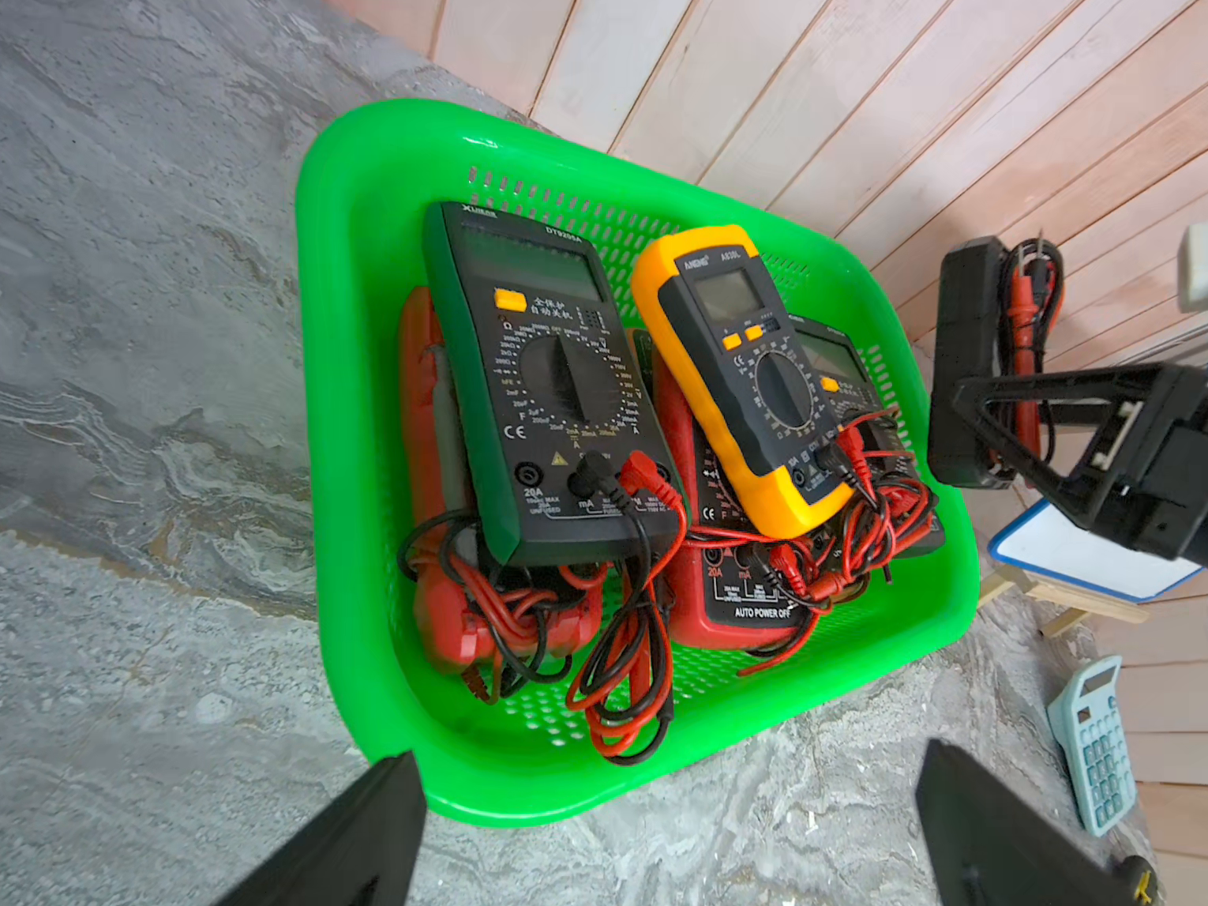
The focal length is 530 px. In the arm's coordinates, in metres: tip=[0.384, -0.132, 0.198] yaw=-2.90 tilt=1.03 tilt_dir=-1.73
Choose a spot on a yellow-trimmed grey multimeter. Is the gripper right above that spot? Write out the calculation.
Yellow-trimmed grey multimeter: pixel (702, 286)
Where the gripper would land: (508, 758)
Offset right in the image ≈ 0.053 m
Offset up in the image ≈ 0.177 m
Image right, in the arm's axes = (cos(yaw), sin(yaw)) = (cos(-2.90), sin(-2.90)) = (-0.971, -0.239)
Image up, in the arm's axes = (-sin(yaw), cos(yaw)) = (0.239, -0.971)
Move = offset right × image right + offset up × image up = 0.053 × (-0.971, -0.239) + 0.177 × (0.239, -0.971) = (-0.009, -0.185) m
Target = tip + move = (0.384, -0.132) + (-0.009, -0.185) = (0.375, -0.317) m
Length of the move = √((-0.009)² + (-0.185)²) = 0.185 m
Lined up (within 0.02 m)? 0.185 ≥ 0.02, so no
